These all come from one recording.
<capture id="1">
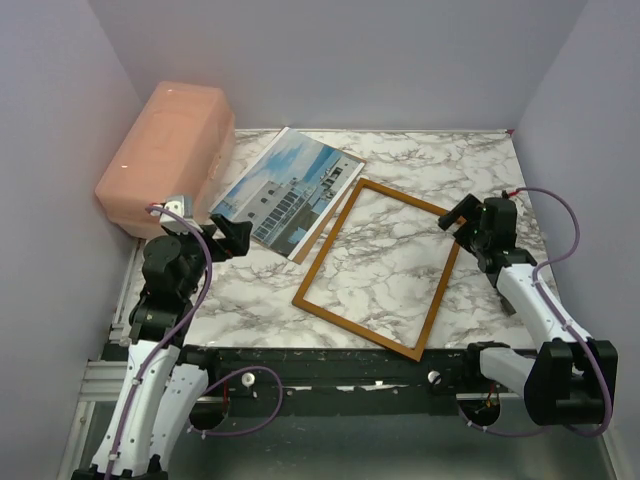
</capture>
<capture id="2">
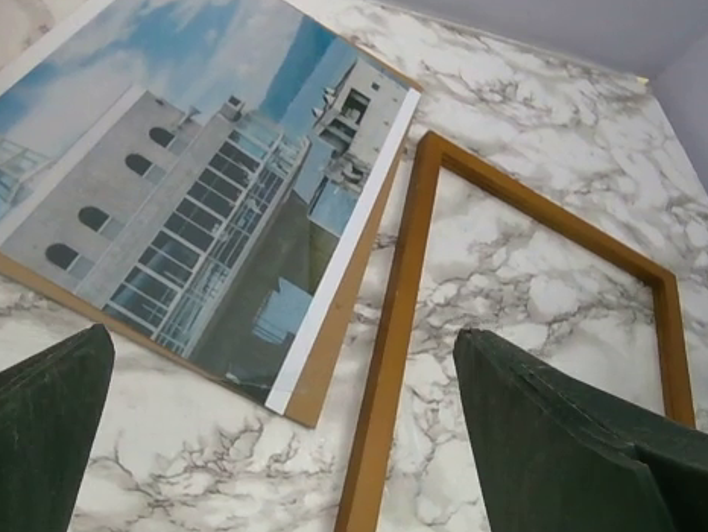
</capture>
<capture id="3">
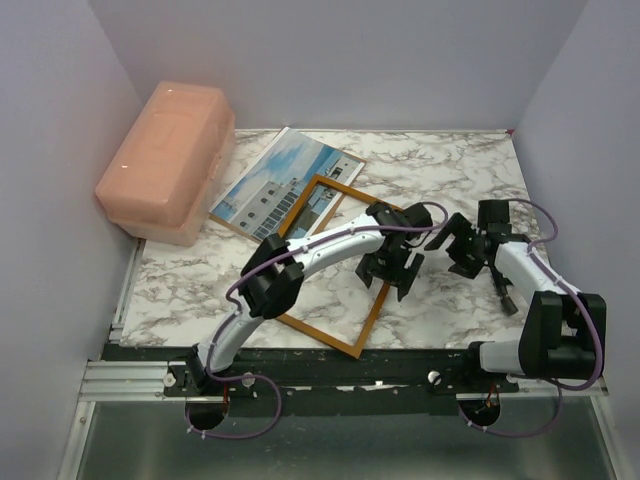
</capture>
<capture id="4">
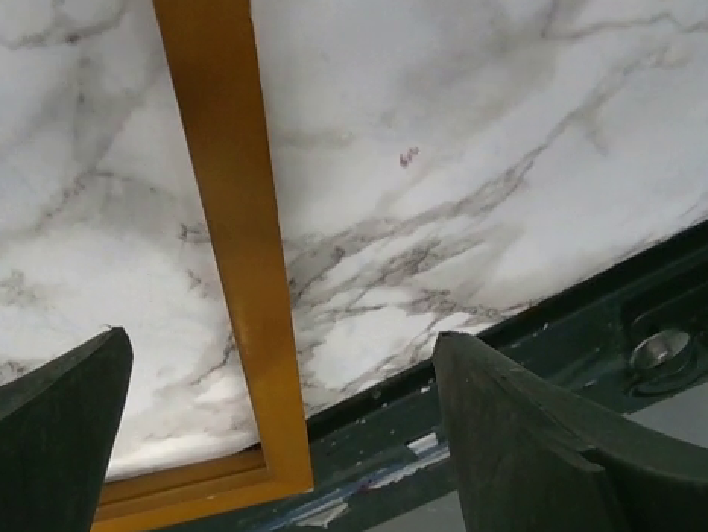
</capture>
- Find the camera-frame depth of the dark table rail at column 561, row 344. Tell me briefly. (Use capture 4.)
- Its depth is about 29.1 cm.
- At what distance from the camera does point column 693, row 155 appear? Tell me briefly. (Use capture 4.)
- Depth: 22.0 cm.
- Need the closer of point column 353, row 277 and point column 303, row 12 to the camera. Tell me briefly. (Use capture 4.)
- Point column 303, row 12 is the nearer one.
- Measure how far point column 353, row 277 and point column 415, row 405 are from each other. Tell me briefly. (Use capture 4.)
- It's about 10.9 cm.
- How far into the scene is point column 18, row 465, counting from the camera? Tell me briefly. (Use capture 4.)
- 8.3 cm, roughly.
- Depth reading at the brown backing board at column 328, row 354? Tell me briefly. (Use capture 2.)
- I'd say 44.1 cm.
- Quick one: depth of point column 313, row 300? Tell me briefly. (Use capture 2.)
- Approximately 45.6 cm.
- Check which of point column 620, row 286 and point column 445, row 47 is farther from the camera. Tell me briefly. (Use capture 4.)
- Point column 620, row 286 is further away.
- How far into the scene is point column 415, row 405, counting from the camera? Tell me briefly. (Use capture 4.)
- The depth is 29.9 cm.
